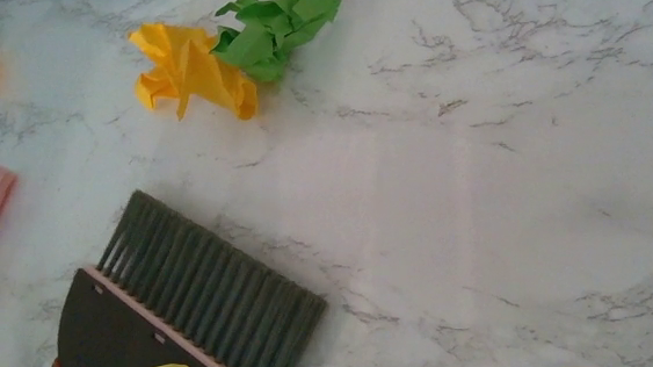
From the viewpoint of this photo, the orange wad at (191, 71) is twenty-six centimetres away.
The estimated distance from the green wad at (276, 26) to the orange wad at (191, 71) is six centimetres.
The breadth of the brush bristles is about five centimetres.
